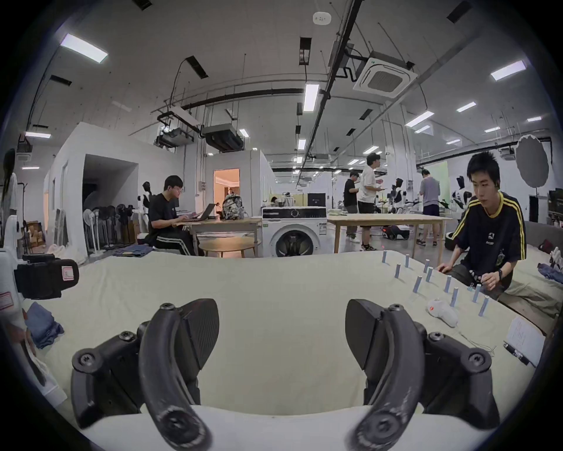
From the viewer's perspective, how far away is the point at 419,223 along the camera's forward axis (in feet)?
4.712

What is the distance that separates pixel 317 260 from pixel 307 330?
0.558 metres

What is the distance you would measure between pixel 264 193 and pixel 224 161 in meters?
2.205

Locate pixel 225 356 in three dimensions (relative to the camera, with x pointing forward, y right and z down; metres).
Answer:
(0.281, -0.122, 0.289)

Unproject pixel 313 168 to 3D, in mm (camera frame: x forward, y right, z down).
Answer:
(7418, 1520, -2662)

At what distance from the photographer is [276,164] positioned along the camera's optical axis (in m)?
7.769

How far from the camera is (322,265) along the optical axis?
0.836 meters

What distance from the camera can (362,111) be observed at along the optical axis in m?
5.571

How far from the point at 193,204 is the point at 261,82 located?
4.702 m

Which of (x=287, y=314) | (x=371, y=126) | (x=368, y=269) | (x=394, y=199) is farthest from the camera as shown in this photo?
(x=371, y=126)

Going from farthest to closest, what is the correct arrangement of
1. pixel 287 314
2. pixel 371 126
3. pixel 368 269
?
1. pixel 371 126
2. pixel 368 269
3. pixel 287 314

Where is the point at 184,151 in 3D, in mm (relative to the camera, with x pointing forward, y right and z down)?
(5429, -3802, -2917)

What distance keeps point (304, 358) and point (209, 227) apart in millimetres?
1642

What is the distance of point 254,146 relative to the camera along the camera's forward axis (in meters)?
7.403

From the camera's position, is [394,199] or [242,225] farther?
[394,199]

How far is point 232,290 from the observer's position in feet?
1.953

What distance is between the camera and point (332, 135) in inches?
286.10

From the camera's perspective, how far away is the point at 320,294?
21.65 inches

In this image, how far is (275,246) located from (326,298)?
1.037 metres

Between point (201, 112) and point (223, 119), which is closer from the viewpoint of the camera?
point (201, 112)

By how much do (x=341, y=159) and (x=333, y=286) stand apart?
8.294m

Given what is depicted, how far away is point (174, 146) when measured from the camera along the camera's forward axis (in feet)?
16.887

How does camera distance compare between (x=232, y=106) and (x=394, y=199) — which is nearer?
(x=394, y=199)
